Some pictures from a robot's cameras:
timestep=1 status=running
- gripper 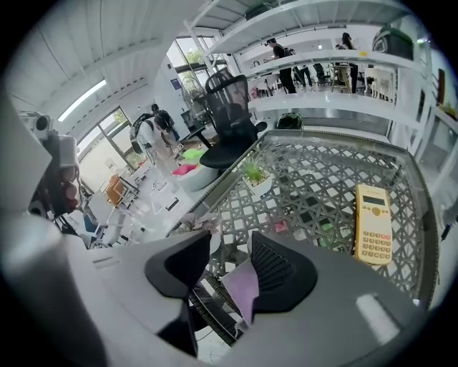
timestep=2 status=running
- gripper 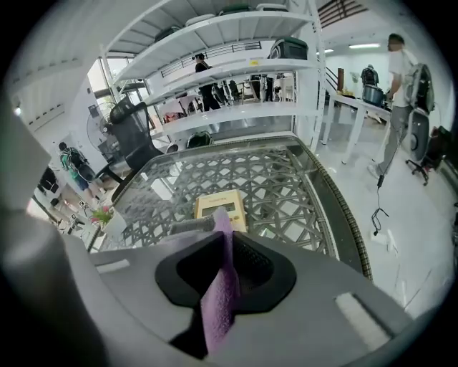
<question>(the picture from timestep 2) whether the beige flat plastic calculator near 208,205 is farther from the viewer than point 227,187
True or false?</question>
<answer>False.</answer>
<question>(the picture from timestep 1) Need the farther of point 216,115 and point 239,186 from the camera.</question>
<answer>Point 216,115.</answer>
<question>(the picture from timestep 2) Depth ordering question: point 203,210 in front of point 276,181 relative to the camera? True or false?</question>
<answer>True.</answer>
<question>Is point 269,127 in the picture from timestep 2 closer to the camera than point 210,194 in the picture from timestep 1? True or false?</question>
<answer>False.</answer>
